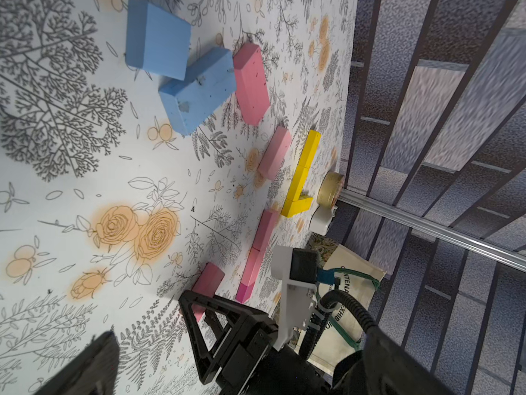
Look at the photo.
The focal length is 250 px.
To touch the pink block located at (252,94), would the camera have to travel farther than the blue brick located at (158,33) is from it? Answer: yes
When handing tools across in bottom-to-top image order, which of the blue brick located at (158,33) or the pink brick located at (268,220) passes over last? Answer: the blue brick
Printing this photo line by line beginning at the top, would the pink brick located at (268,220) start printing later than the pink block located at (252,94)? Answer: yes
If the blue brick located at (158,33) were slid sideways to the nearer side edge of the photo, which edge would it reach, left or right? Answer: left
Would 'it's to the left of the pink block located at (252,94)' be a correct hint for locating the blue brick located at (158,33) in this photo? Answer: yes
